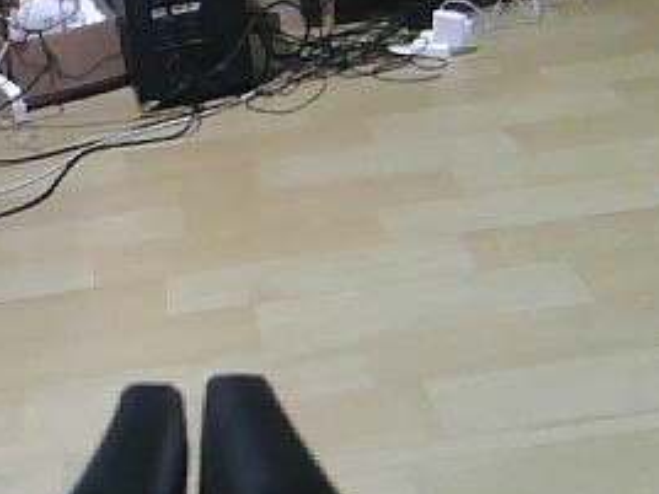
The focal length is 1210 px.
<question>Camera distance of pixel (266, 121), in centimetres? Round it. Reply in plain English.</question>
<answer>The distance between the lens and pixel (266, 121) is 246 cm.</answer>
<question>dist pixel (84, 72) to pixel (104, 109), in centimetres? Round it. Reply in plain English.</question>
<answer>Pixel (104, 109) lies at a distance from pixel (84, 72) of about 11 cm.</answer>
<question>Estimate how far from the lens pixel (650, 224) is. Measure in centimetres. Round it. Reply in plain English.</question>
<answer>The estimated depth of pixel (650, 224) from the camera is 199 cm.</answer>
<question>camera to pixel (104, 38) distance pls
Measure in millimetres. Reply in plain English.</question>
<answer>From the viewpoint of this photo, pixel (104, 38) is 2598 mm away.</answer>
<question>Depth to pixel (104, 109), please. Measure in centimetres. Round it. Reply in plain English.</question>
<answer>From the viewpoint of this photo, pixel (104, 109) is 258 cm away.</answer>
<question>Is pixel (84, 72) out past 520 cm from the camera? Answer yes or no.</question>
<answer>no</answer>
